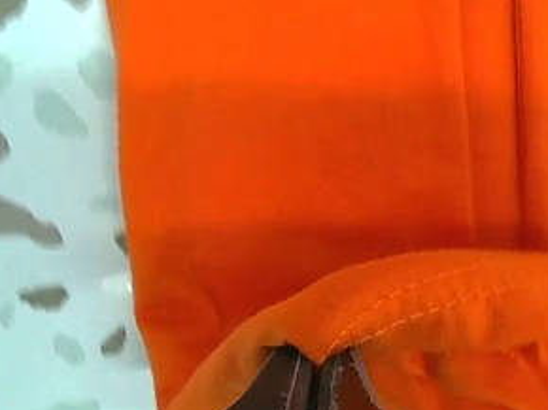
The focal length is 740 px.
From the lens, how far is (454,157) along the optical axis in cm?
24.1

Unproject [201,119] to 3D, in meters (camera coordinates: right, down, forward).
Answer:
(-0.021, -0.025, 0.222)

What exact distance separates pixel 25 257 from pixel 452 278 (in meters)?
0.134

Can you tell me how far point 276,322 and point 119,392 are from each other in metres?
0.117

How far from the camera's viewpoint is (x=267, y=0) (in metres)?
0.219

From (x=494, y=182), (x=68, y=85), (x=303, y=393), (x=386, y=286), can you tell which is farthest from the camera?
(x=494, y=182)

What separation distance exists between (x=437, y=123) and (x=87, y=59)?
108 millimetres

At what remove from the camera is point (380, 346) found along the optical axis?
14.4cm

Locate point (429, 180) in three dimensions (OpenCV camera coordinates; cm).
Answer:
(5.2, -0.8, 24.0)

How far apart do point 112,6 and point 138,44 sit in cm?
1.2

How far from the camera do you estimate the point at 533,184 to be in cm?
25.2

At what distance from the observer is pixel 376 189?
237mm

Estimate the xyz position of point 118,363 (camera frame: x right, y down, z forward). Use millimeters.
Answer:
(-48, 50, 237)

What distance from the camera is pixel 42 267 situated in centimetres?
22.5

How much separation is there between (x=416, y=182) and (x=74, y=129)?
4.19 inches

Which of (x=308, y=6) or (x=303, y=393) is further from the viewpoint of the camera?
(x=308, y=6)

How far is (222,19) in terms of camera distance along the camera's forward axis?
0.218m

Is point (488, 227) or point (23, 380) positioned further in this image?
point (488, 227)

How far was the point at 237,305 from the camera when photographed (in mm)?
232

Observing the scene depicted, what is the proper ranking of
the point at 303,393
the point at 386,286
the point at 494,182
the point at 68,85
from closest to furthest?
1. the point at 303,393
2. the point at 386,286
3. the point at 68,85
4. the point at 494,182

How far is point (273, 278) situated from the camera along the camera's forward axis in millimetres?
234

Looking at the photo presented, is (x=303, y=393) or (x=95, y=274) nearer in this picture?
(x=303, y=393)
